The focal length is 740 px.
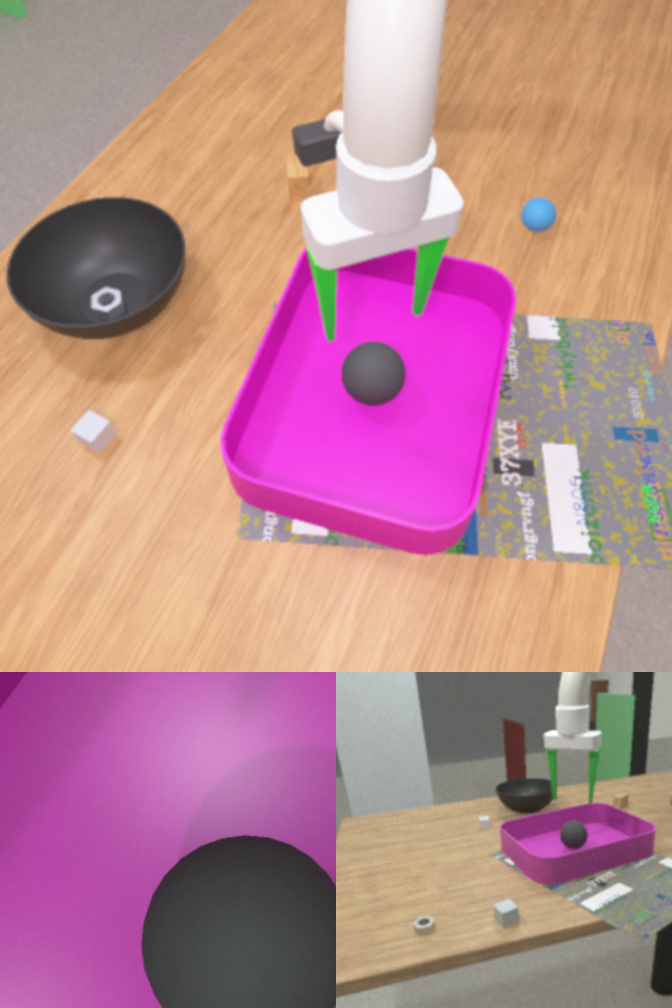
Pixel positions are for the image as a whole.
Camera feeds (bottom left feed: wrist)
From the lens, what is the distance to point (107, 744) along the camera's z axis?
0.261 meters

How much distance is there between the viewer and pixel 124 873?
0.269 meters

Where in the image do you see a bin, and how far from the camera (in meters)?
(321, 710), 0.255 meters

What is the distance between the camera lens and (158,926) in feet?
0.721

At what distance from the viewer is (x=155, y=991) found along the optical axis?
8.95 inches

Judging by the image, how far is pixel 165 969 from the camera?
0.216 metres

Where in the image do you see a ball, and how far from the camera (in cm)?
(248, 944), 20.4 cm

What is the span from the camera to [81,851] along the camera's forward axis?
0.881 feet
